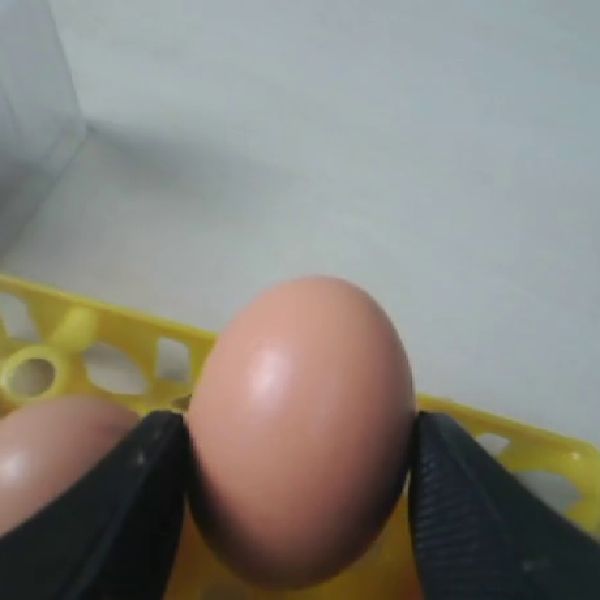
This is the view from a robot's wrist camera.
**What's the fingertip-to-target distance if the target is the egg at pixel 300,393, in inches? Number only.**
0.9

